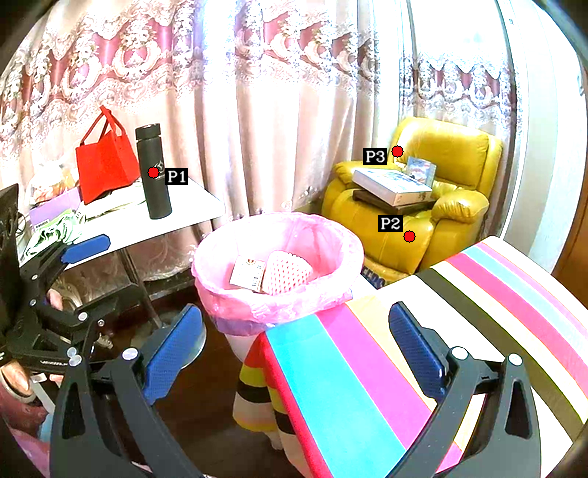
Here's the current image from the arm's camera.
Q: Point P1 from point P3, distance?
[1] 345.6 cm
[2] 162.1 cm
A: [2] 162.1 cm
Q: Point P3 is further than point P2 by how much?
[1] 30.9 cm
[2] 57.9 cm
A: [2] 57.9 cm
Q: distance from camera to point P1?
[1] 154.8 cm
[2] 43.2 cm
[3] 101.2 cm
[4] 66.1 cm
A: [2] 43.2 cm
